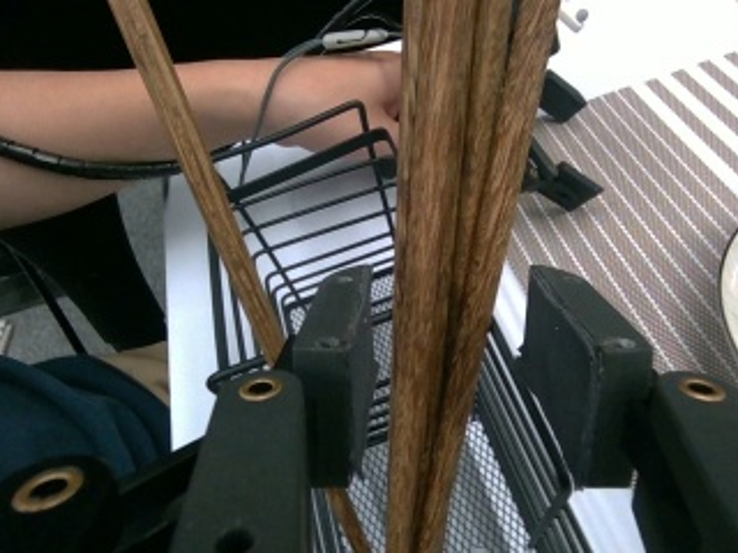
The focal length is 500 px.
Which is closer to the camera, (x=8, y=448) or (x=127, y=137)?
(x=8, y=448)

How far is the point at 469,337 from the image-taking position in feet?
0.396

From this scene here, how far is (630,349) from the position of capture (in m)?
0.070

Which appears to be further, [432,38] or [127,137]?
[127,137]

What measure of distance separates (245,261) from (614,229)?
0.263 meters

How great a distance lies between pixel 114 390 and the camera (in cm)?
36.2

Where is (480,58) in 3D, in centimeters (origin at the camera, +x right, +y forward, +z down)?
(2.5, 10.8, -4.8)

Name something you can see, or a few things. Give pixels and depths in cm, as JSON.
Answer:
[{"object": "lone chopstick", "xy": [192, 162], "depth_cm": 10.7}]

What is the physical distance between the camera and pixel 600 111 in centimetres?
36.3

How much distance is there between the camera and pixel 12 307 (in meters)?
1.283

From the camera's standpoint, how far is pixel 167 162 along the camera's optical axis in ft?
1.083

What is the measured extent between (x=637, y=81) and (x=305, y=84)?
261 mm

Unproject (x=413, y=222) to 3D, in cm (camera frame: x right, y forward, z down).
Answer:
(1.1, 11.5, -1.2)

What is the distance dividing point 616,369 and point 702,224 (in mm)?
284

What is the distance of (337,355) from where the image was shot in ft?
0.243

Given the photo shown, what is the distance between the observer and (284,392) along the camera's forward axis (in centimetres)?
6.9

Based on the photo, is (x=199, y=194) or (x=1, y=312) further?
(x=1, y=312)

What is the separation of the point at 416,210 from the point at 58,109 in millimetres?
275
